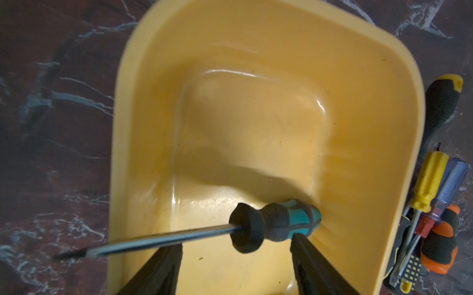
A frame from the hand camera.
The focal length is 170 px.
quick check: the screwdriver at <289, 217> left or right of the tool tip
Right

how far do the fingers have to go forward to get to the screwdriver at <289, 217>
About 2.4 cm

